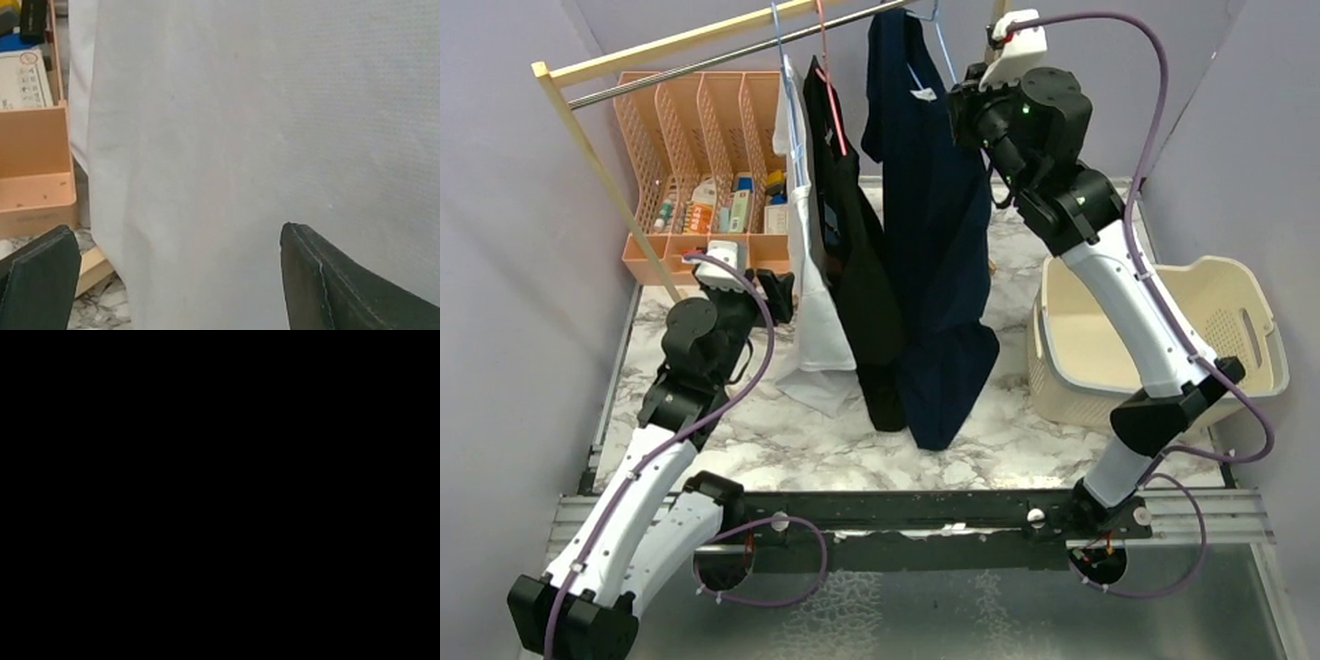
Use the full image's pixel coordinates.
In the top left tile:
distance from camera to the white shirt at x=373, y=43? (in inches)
Approximately 6.1in
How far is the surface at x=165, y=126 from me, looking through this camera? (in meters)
Approximately 0.267m
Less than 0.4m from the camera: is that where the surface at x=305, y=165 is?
Yes
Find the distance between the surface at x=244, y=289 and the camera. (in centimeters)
Approximately 22.0cm
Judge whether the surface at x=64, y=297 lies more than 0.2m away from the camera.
No
